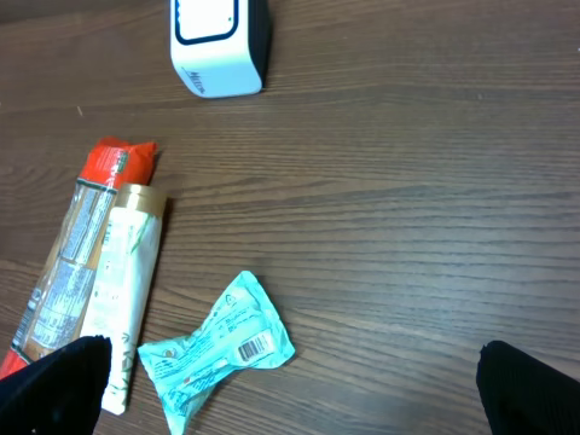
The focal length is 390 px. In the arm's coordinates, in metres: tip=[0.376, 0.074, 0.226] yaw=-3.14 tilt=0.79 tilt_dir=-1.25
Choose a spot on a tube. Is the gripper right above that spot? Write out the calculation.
Tube: at (132, 236)
Going straight down, the gripper lands at: (385, 348)
Error right in the picture: about -0.228 m
Error up in the picture: about 0.099 m
Picture right, in the arm's axes = (cos(yaw), sin(yaw)) = (cos(-3.14), sin(-3.14)) = (-1.000, -0.002)
Picture up, in the arm's axes = (-sin(yaw), cos(yaw)) = (0.002, -1.000)
Move = error right * picture right + error up * picture up = -0.228 * (-1.000, -0.002) + 0.099 * (0.002, -1.000) = (0.228, -0.099) m
Target = tip + move = (0.376, 0.074) + (0.228, -0.099) = (0.604, -0.025) m
Distance to move = sqrt(0.228^2 + (-0.099)^2) = 0.249 m
Lined up (within 0.02 m)? 0.249 >= 0.02, so no
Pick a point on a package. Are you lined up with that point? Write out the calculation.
Package: at (239, 340)
Going straight down, the gripper lands at: (385, 348)
Error right in the picture: about -0.112 m
Error up in the picture: about 0.005 m
Picture right, in the arm's axes = (cos(yaw), sin(yaw)) = (cos(-3.14), sin(-3.14)) = (-1.000, -0.002)
Picture up, in the arm's axes = (-sin(yaw), cos(yaw)) = (0.002, -1.000)
Move = error right * picture right + error up * picture up = -0.112 * (-1.000, -0.002) + 0.005 * (0.002, -1.000) = (0.112, -0.005) m
Target = tip + move = (0.376, 0.074) + (0.112, -0.005) = (0.488, 0.069) m
Distance to move = sqrt(0.112^2 + (-0.005)^2) = 0.112 m
Lined up (within 0.02 m)? 0.112 >= 0.02, so no
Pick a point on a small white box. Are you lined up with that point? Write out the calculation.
Small white box: at (220, 28)
Going straight down, the gripper lands at: (385, 348)
Error right in the picture: about -0.132 m
Error up in the picture: about 0.294 m
Picture right, in the arm's axes = (cos(yaw), sin(yaw)) = (cos(-3.14), sin(-3.14)) = (-1.000, -0.002)
Picture up, in the arm's axes = (-sin(yaw), cos(yaw)) = (0.002, -1.000)
Move = error right * picture right + error up * picture up = -0.132 * (-1.000, -0.002) + 0.294 * (0.002, -1.000) = (0.133, -0.294) m
Target = tip + move = (0.376, 0.074) + (0.133, -0.294) = (0.509, -0.220) m
Distance to move = sqrt(0.133^2 + (-0.294)^2) = 0.323 m
Lined up (within 0.02 m)? 0.323 >= 0.02, so no
